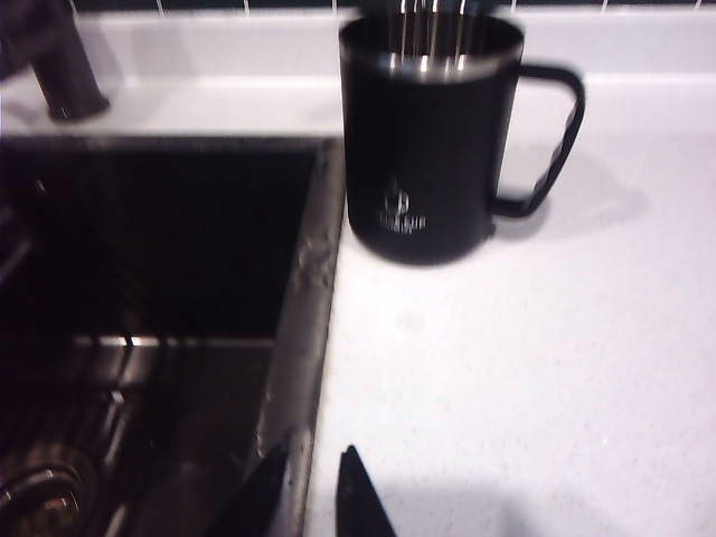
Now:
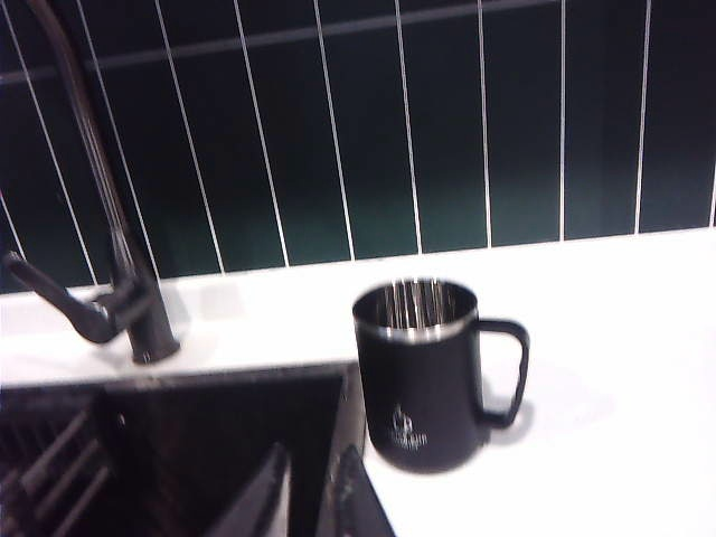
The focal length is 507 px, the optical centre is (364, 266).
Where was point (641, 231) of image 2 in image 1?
[705, 1]
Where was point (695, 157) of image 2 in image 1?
out of view
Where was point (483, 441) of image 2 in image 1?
[488, 233]
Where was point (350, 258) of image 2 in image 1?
[331, 7]
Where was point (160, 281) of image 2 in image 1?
[77, 15]
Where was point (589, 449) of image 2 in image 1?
[616, 249]
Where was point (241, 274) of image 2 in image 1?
[185, 16]
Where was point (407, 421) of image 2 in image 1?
[404, 199]
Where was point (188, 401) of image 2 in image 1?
[120, 168]
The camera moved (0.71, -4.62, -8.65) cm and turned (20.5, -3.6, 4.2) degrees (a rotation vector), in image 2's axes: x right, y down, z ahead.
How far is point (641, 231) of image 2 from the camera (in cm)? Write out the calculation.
Same point in image 1: (705, 1)
Lens distortion: small
Without the rotation = (705, 1) rotated by (-20.5, 3.6, -4.2) degrees = (696, 174)
Shift in y = 174 − 231 = -57 px
Pixels from centre = 174 − 266 = -92 px
Depth = (focal length × move down − pixels from centre × move ahead) / shift = (507 × (-4.62) − (-92) × (-8.65)) / (-57) = (-2342.34 − 795.8) / (-57) = -3138.14 / (-57) = 55.1 cm
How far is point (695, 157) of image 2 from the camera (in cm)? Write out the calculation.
Same point in image 1: out of view, so can't triangulate
Depth ≈ 51.8 cm
